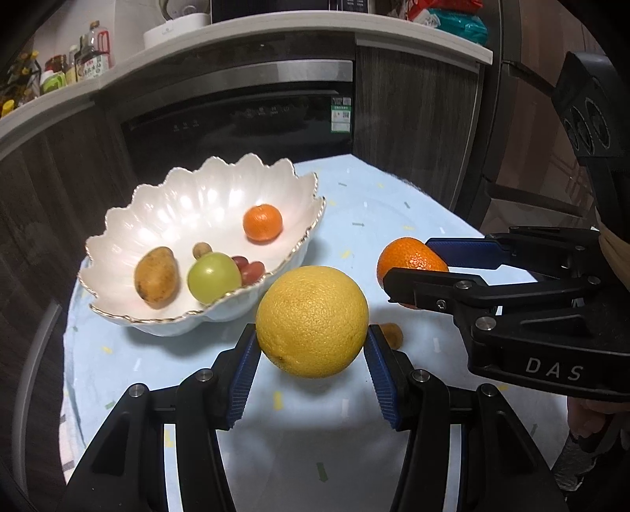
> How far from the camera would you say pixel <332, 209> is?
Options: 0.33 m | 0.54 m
0.33 m
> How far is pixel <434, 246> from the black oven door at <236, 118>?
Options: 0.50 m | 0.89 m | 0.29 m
0.50 m
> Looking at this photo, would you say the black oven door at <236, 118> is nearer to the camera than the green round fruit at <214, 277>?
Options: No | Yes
No
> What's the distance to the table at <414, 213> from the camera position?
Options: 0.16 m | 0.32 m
0.32 m
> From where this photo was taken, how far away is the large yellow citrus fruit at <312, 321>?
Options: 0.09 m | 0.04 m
0.09 m
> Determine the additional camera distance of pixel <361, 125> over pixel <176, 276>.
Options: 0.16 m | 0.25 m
0.25 m
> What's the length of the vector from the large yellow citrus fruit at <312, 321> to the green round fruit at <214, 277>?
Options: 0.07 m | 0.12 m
0.12 m
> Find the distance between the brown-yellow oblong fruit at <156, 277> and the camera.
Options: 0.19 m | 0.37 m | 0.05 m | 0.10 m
0.19 m
